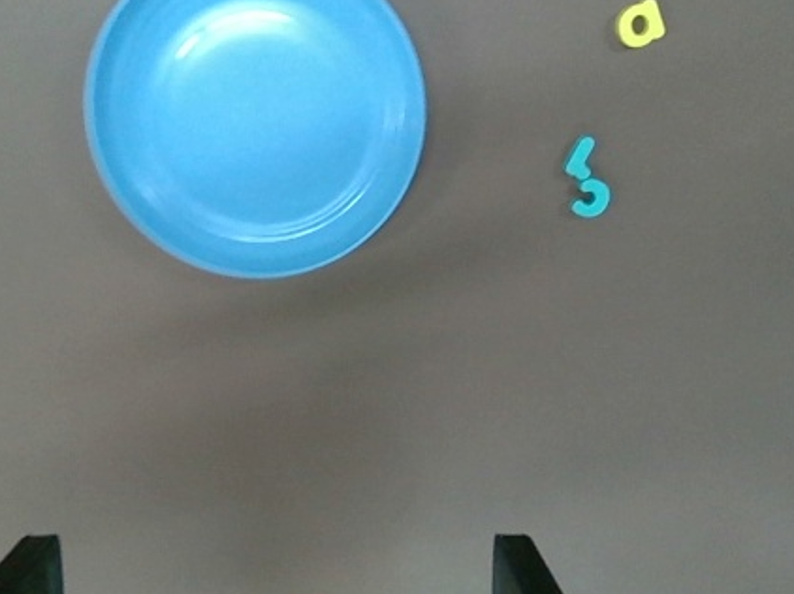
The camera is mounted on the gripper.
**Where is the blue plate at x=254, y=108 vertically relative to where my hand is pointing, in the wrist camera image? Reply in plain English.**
In end-effector coordinates, the vertical delta from the gripper's pointing axis to the blue plate at x=254, y=108 is 5.5 inches up.

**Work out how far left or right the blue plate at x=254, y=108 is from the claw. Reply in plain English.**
To line the gripper up with the blue plate at x=254, y=108, it needs to move 1.3 inches to the left.

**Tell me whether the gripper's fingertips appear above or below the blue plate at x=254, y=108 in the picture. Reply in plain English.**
The gripper's fingertips appear below the blue plate at x=254, y=108 in the picture.

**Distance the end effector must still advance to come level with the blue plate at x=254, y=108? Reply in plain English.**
Looking down the gripper's axis, the fingertips are behind the blue plate at x=254, y=108 by 11.4 inches.

